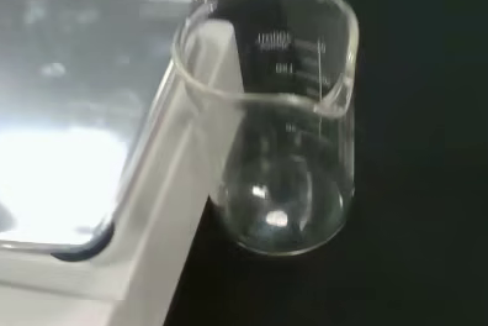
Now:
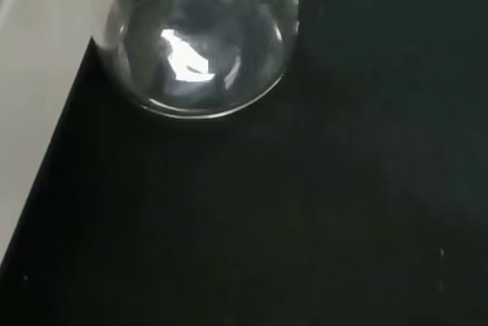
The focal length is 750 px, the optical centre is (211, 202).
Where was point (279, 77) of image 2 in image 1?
[340, 226]
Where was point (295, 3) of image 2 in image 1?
[351, 177]
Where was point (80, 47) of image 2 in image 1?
[201, 205]
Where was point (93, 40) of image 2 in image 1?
[209, 198]
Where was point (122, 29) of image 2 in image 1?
[227, 191]
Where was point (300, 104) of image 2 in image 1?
[355, 244]
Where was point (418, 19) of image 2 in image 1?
[439, 184]
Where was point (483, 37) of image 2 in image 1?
[487, 198]
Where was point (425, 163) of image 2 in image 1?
[447, 288]
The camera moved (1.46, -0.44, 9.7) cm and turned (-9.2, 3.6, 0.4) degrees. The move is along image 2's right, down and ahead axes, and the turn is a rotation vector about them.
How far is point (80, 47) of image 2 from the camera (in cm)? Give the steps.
Same point in image 1: (201, 205)
Lens distortion: small
Without the rotation = (201, 205) rotated by (9.2, -3.6, -0.4) degrees = (153, 84)
Disparity in x = 153 - 80 = 73 px
Pixels from centre = 153 - 211 = -58 px
Depth = (focal length * move right - pixels from centre * move ahead) / disparity = (750 * 1.46 - (-58) * 9.7) / 73 = (1095 - (-562.6)) / 73 = 1657.6 / 73 = 22.7 cm
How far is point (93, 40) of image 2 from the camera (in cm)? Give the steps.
Same point in image 1: (209, 198)
Lens distortion: small
Without the rotation = (209, 198) rotated by (9.2, -3.6, -0.4) degrees = (161, 76)
Disparity in x = 161 - 93 = 68 px
Pixels from centre = 161 - 211 = -50 px
Depth = (focal length * move right - pixels from centre * move ahead) / disparity = (750 * 1.46 - (-50) * 9.7) / 68 = (1095 - (-485)) / 68 = 1580 / 68 = 23.2 cm
